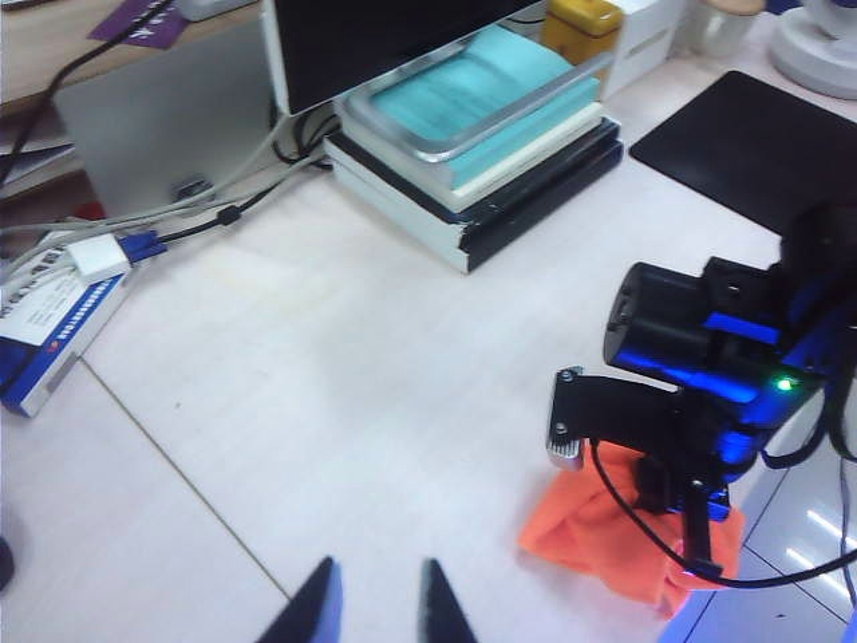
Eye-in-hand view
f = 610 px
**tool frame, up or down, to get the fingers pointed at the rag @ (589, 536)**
It's down.

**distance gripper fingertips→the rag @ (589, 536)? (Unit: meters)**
I'd put it at 0.375 m.

